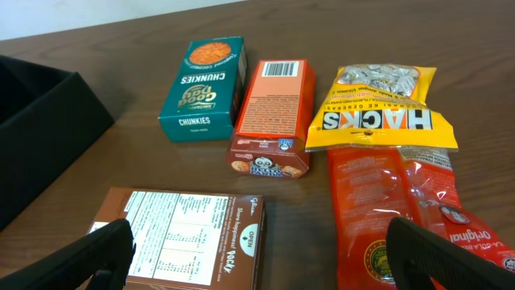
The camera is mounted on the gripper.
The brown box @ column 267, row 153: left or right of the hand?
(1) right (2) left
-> (1)
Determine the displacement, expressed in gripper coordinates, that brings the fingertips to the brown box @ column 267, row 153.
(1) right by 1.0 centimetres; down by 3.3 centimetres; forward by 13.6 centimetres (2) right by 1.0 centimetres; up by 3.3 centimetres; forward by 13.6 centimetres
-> (1)
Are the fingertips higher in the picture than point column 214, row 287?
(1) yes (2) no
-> (1)
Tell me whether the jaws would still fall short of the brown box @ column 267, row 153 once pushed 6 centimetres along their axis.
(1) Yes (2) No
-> (1)
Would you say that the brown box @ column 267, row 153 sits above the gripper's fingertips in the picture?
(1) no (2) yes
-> (2)
